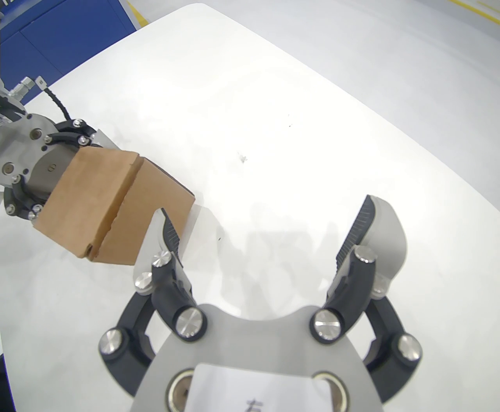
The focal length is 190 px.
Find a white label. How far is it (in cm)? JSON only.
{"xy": [217, 388], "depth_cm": 4.3}
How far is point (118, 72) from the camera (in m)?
0.372
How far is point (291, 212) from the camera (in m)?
0.209
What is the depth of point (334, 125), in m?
0.247
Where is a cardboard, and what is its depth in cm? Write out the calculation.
Location: (98, 212)
Edges: (86, 257), (150, 161)
Apparent span = sqrt((150 - 86)^2 + (257 - 161)^2) = 115 px
Physical span ≈ 7.8 cm
Depth = focal length * physical span / apparent span = 190 * 7.8 / 115 = 12.9 cm
